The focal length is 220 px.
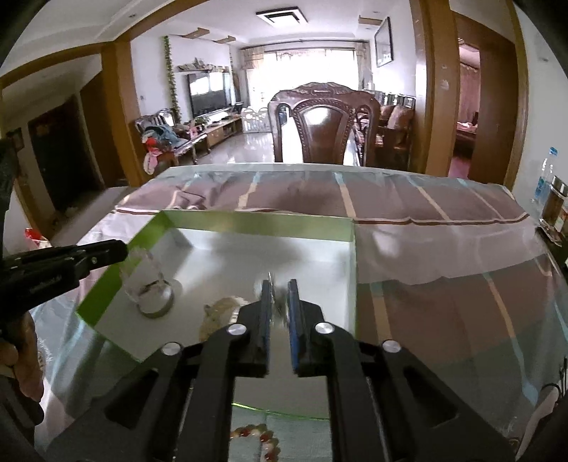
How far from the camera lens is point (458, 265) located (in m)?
0.243

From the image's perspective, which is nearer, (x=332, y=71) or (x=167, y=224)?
(x=167, y=224)

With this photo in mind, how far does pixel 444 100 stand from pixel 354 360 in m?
2.177

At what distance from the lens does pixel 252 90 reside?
489.8 cm

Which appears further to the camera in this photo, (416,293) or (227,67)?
(227,67)

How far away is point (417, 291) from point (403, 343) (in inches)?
2.98

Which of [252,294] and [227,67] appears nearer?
[252,294]

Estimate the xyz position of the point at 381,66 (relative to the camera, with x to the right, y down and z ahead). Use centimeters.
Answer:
(192.4, -313.2, 295.6)

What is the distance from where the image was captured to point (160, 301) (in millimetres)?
230

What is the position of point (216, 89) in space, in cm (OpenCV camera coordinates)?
(-143.4, -313.6, 397.6)

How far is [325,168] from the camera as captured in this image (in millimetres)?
549

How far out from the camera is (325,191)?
1.456ft

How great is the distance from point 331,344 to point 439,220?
392mm

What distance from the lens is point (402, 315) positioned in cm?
20.7

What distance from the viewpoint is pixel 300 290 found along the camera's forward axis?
251 millimetres

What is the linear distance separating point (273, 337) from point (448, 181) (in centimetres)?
58.4

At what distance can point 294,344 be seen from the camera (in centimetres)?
7.6
